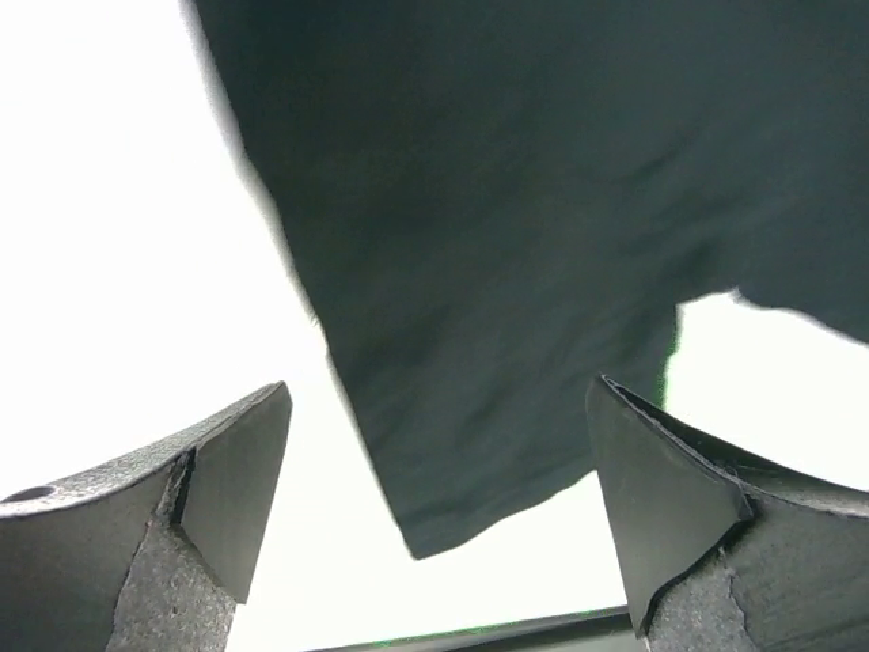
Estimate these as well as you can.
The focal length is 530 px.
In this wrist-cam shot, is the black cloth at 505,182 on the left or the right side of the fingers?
Right
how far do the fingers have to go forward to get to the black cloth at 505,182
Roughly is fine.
10 centimetres
